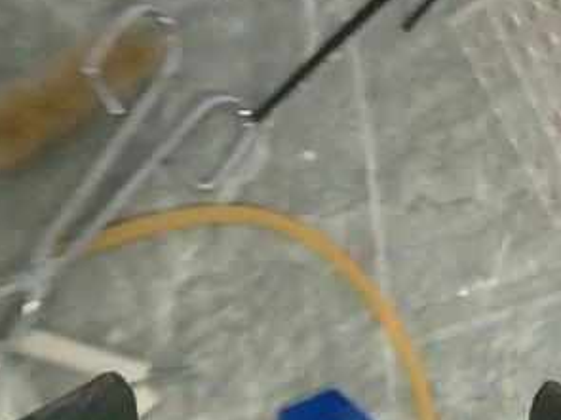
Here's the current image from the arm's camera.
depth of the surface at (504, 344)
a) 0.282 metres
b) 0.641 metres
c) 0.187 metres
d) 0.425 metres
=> d)
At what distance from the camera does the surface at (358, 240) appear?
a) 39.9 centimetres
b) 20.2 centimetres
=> a)
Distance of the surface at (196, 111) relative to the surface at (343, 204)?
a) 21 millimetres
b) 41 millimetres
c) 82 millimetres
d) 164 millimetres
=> c)
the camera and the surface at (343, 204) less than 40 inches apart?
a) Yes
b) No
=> a)
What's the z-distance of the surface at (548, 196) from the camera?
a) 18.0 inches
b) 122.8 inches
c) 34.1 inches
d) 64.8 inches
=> a)
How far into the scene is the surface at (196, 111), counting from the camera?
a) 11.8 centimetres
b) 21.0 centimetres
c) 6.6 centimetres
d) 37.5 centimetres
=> d)
